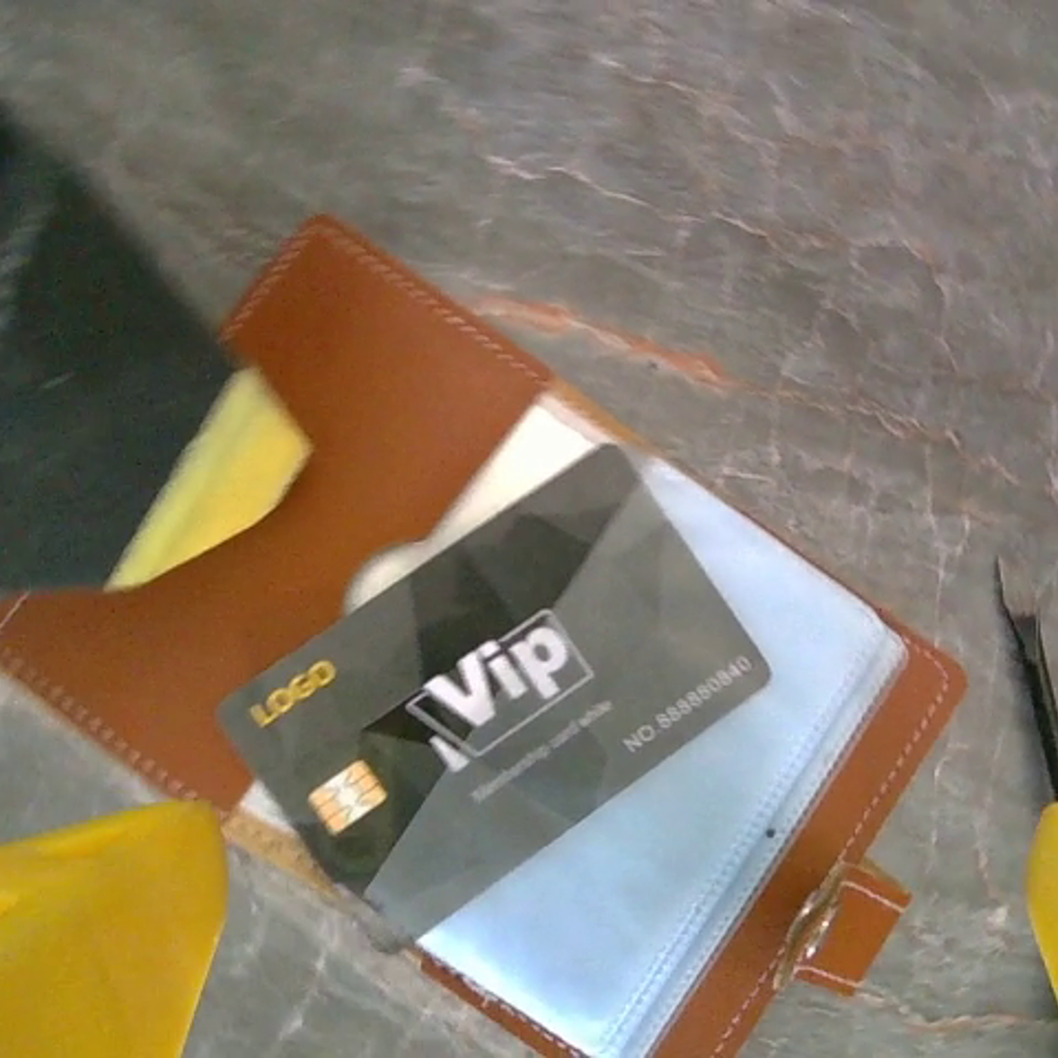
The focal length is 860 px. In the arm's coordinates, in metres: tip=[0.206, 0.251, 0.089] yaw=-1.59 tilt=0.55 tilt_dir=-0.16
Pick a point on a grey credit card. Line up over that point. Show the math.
Grey credit card: at (521, 677)
Spot straight below the gripper: (597, 742)
Offset right in the picture ≈ -0.014 m
Offset up in the picture ≈ 0.013 m
Picture right, in the arm's axes = (cos(yaw), sin(yaw)) = (cos(-1.59), sin(-1.59)) = (-0.019, -1.000)
Picture up, in the arm's axes = (-sin(yaw), cos(yaw)) = (1.000, -0.019)
Move = offset right × picture right + offset up × picture up = -0.014 × (-0.019, -1.000) + 0.013 × (1.000, -0.019) = (0.013, 0.014) m
New position = tip + move = (0.206, 0.251) + (0.013, 0.014) = (0.219, 0.265) m
Length of the move = √(0.013² + 0.014²) = 0.019 m
Already lined up (within 0.02 m)? 0.019 < 0.02, so yes
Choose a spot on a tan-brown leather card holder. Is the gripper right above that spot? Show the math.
Tan-brown leather card holder: at (404, 391)
Spot straight below the gripper: (597, 742)
Offset right in the picture ≈ -0.038 m
Offset up in the picture ≈ 0.068 m
Picture right, in the arm's axes = (cos(yaw), sin(yaw)) = (cos(-1.59), sin(-1.59)) = (-0.019, -1.000)
Picture up, in the arm's axes = (-sin(yaw), cos(yaw)) = (1.000, -0.019)
Move = offset right × picture right + offset up × picture up = -0.038 × (-0.019, -1.000) + 0.068 × (1.000, -0.019) = (0.069, 0.037) m
New position = tip + move = (0.206, 0.251) + (0.069, 0.037) = (0.275, 0.288) m
Length of the move = √(0.069² + 0.037²) = 0.078 m
Lined up (within 0.02 m)? 0.078 ≥ 0.02, so no
